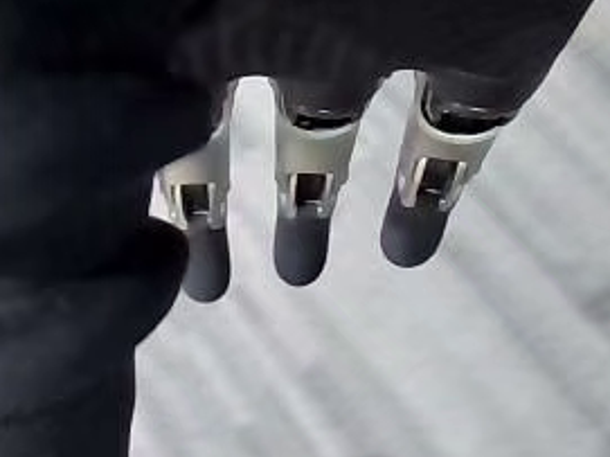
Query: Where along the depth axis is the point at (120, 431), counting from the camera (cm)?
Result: It's roughly 6.4 centimetres from the lens.
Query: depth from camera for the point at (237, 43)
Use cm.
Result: About 6.5 centimetres from the camera.
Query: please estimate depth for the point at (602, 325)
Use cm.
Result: The point at (602, 325) sits about 55.8 centimetres away.
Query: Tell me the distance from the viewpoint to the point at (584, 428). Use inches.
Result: Estimated at 21.3 inches.
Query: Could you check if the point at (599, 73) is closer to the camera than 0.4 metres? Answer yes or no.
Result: No.
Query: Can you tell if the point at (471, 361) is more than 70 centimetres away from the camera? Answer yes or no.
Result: No.
